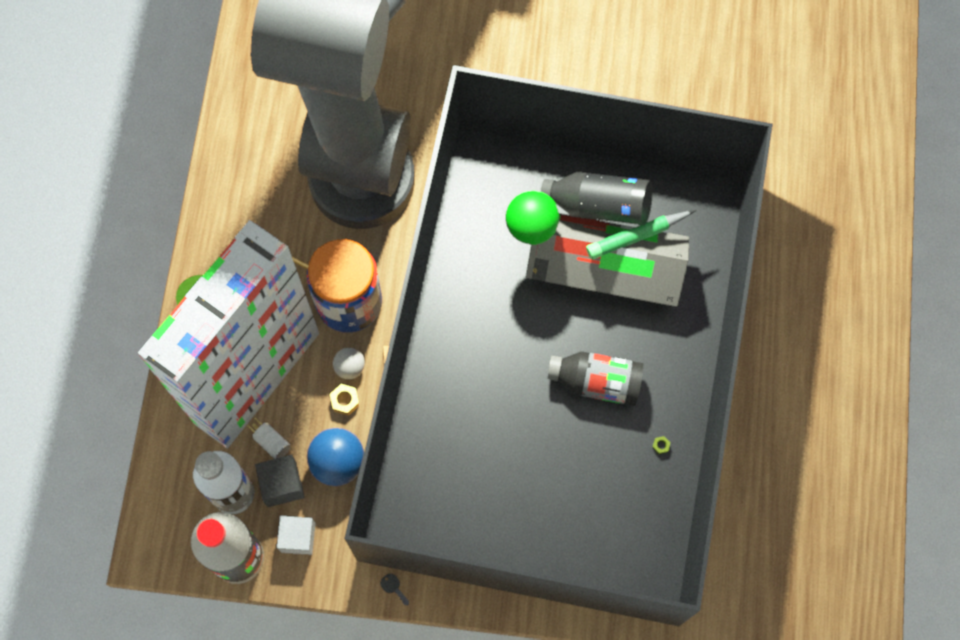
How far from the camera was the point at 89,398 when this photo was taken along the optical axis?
2.571m

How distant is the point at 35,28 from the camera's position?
280.9 centimetres

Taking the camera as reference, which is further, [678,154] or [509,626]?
[678,154]

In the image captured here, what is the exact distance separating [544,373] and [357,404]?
0.241 metres

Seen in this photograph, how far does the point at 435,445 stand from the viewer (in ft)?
5.785

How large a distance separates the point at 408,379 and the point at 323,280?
181 mm

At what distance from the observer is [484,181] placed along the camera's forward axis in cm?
187.6

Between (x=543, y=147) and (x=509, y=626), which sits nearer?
(x=509, y=626)

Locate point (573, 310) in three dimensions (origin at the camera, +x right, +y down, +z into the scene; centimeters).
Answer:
(12.1, -1.2, 181.9)

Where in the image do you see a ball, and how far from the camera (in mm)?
(348,363), 1759 mm

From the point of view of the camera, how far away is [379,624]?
8.021 ft

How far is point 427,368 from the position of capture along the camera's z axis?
1795mm

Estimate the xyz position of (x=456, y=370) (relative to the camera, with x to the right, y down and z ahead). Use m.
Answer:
(-0.030, 0.065, 1.794)

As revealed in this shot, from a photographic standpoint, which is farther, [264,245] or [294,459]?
[294,459]

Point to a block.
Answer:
(296, 535)

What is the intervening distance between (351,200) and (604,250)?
34.4cm

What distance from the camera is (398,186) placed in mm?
1839

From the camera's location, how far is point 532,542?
172.5 cm

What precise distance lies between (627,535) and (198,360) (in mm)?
582
